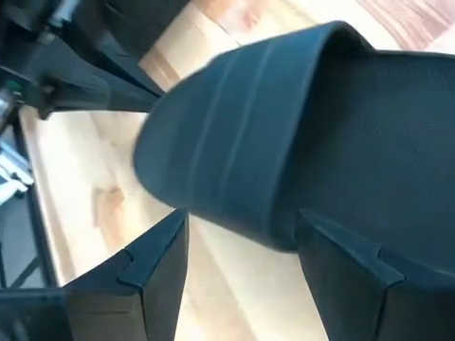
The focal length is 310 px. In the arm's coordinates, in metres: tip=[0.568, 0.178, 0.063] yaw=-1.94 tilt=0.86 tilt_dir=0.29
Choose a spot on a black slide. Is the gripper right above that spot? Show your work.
Black slide: at (366, 135)
Spot straight below the gripper: (268, 225)
Gap right in the image ~ 0.032 m
Gap up in the image ~ 0.045 m
Image right, in the arm's axes = (cos(yaw), sin(yaw)) = (cos(-1.94), sin(-1.94)) = (-0.361, -0.933)
Image up, in the arm's axes = (-sin(yaw), cos(yaw)) = (0.933, -0.361)
Move = gap right * image right + gap up * image up = 0.032 * (-0.361, -0.933) + 0.045 * (0.933, -0.361) = (0.030, -0.046) m
Target = tip + move = (0.568, 0.178) + (0.030, -0.046) = (0.598, 0.132) m
Distance to move = sqrt(0.030**2 + (-0.046)**2) = 0.055 m
Lined up (within 0.02 m)? 0.055 >= 0.02, so no
